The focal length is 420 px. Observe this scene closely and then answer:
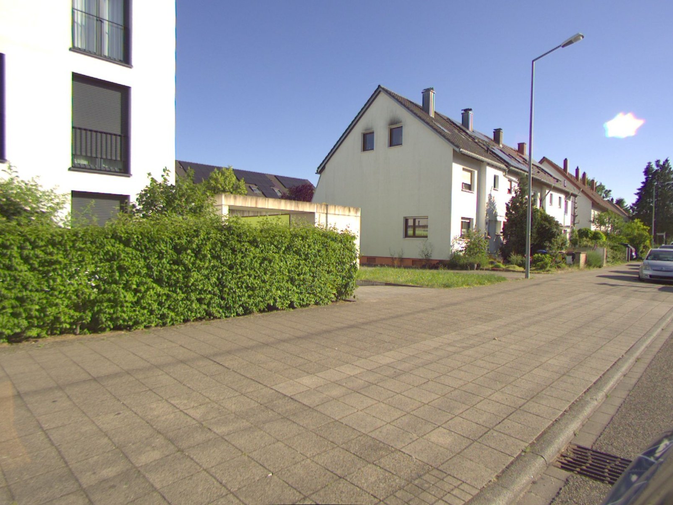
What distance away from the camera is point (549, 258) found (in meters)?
21.8

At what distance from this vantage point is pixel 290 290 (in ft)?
26.5

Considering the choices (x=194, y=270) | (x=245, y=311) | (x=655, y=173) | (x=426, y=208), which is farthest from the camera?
(x=655, y=173)

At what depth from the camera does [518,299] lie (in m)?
10.5

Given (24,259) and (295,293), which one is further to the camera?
(295,293)

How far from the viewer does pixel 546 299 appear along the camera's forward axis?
10720 millimetres

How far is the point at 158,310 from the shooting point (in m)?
6.26

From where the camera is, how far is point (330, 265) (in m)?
8.94

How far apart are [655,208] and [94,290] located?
321 feet

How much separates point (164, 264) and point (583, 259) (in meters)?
23.9

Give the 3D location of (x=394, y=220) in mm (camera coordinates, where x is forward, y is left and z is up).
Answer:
(25829, -3541, 1903)

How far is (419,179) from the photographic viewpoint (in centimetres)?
2464

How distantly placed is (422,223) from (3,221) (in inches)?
967

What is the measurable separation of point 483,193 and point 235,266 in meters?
21.9

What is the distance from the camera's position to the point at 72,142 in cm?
1012

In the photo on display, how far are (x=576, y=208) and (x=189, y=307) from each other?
52.8 meters

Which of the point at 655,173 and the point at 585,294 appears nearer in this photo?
the point at 585,294

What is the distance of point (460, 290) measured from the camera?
11.5m

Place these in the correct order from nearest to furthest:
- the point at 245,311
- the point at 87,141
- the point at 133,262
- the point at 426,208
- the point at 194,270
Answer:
the point at 133,262
the point at 194,270
the point at 245,311
the point at 87,141
the point at 426,208

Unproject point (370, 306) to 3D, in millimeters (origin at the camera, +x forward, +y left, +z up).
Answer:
(8433, -681, -1039)

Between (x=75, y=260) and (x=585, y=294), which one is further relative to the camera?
(x=585, y=294)

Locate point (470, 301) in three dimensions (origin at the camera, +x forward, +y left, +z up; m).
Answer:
(9.75, -3.07, -1.08)

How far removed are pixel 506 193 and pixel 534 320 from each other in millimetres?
22016
